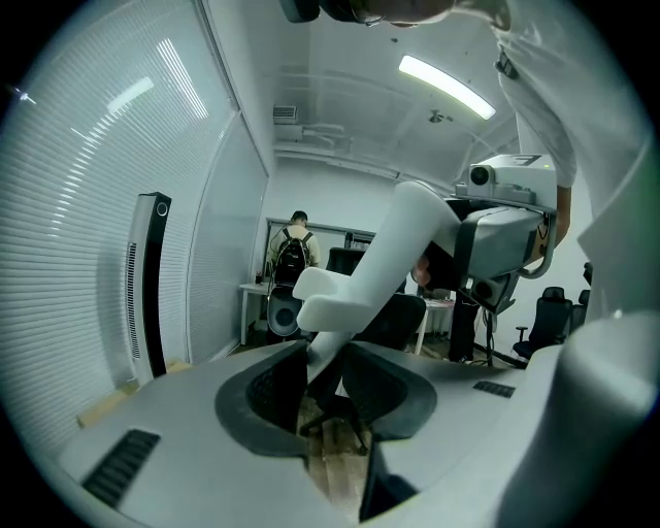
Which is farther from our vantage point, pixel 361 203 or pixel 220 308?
pixel 361 203

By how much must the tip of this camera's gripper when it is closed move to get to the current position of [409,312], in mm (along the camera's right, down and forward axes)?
(304, 130, 431)

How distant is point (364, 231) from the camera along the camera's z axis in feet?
8.398

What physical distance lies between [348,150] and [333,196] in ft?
2.631

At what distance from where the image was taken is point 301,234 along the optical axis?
1.571 m

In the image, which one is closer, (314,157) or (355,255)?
(355,255)

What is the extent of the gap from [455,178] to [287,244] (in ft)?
11.292

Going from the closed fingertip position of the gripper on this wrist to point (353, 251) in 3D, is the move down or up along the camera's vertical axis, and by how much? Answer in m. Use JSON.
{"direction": "up", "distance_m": 0.101}

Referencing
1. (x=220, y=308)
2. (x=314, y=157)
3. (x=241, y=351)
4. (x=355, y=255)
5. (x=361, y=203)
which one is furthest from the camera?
(x=361, y=203)

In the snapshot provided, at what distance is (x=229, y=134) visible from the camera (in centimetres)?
96.1

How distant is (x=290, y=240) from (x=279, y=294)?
0.517 metres

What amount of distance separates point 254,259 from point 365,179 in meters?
2.279

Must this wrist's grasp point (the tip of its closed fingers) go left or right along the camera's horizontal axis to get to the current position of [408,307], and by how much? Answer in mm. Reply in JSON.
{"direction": "right", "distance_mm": 296}

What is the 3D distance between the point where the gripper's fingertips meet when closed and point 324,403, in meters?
0.819

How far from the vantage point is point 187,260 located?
0.838 m

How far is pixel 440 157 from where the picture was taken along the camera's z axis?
7.467 feet

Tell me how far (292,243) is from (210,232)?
28.02 inches

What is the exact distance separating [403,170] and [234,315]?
330.6 centimetres

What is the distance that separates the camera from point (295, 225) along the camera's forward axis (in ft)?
5.581

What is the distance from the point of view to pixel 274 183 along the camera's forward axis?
2372 millimetres

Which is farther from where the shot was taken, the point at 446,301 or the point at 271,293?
the point at 446,301

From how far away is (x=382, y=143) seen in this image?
2.328 metres

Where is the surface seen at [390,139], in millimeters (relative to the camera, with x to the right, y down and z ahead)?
(1106, -2220, 2221)

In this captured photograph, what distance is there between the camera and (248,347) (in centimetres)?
166.1

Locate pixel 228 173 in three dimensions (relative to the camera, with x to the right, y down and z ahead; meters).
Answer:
(-0.885, -0.813, 1.138)

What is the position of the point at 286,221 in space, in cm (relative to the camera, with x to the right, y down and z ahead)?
(-67.3, -70.6, 242.8)

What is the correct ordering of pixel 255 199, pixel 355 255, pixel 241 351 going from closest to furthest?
pixel 355 255 < pixel 241 351 < pixel 255 199
